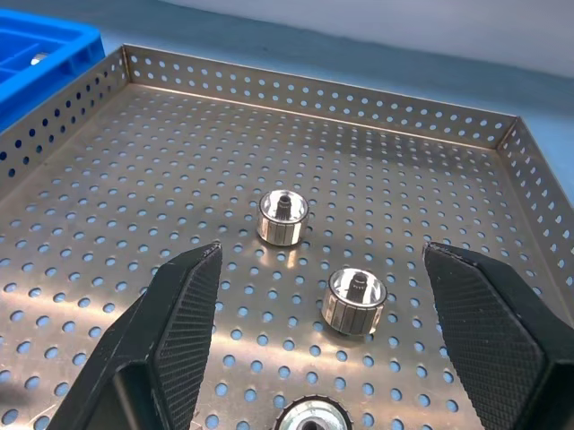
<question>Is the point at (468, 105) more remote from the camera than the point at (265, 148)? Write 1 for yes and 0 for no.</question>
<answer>1</answer>
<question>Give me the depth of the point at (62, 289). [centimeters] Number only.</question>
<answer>21.9</answer>
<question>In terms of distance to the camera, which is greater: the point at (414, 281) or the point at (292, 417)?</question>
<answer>point at (414, 281)</answer>
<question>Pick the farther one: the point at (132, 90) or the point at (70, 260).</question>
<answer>point at (132, 90)</answer>
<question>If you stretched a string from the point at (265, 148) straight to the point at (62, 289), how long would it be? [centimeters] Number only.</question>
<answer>20.9</answer>
